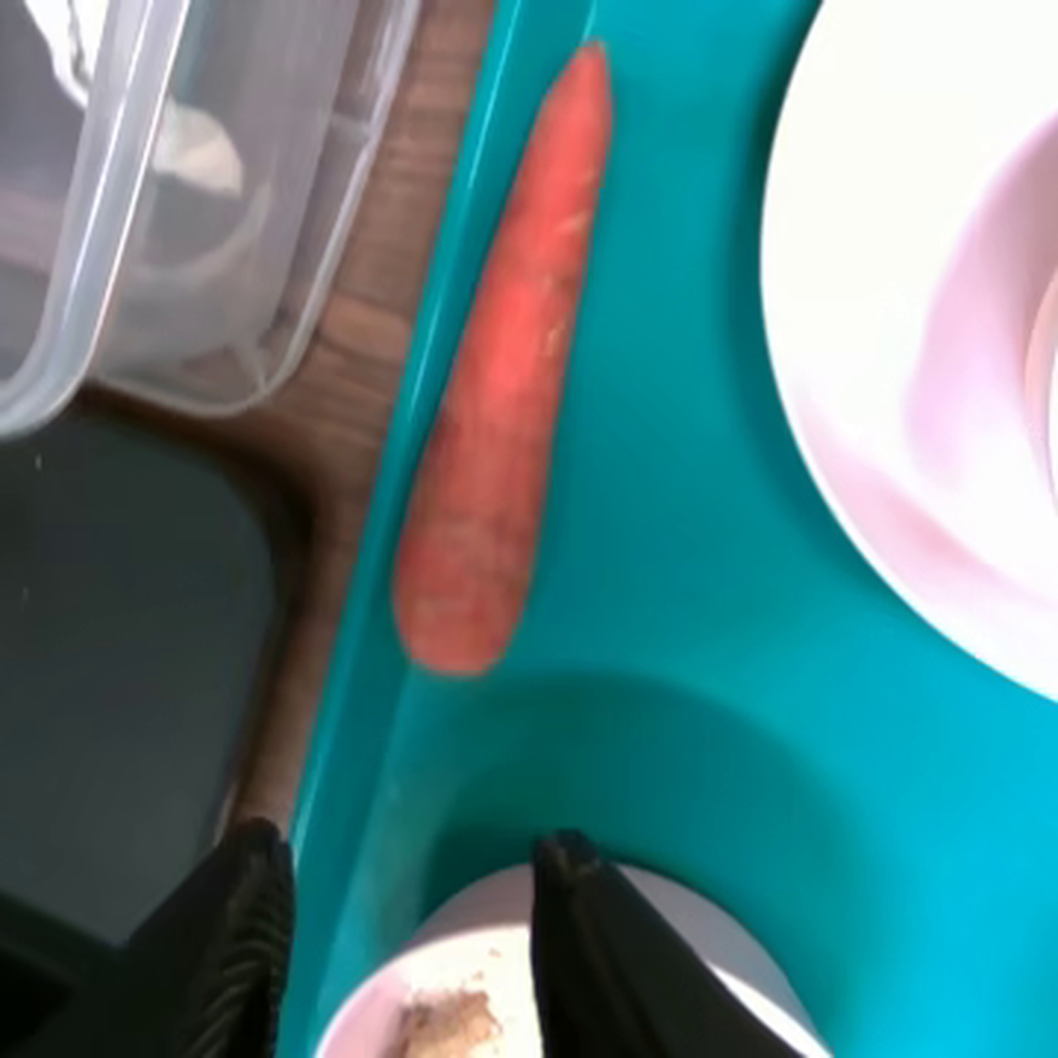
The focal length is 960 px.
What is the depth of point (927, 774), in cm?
20.6
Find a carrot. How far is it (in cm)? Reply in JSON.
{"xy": [474, 515], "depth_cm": 19.3}
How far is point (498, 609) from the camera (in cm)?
19.9
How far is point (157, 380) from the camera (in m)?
0.23
